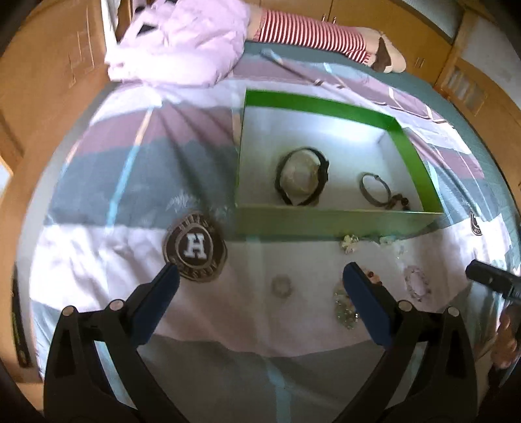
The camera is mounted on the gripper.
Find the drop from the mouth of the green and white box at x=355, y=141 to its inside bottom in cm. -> 6.8 centimeters
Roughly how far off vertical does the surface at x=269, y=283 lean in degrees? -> 90 deg
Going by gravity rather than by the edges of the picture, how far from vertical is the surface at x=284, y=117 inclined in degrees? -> 5 deg
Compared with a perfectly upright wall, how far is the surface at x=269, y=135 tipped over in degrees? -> 88 deg
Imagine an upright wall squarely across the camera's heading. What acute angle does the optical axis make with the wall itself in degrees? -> 29 deg
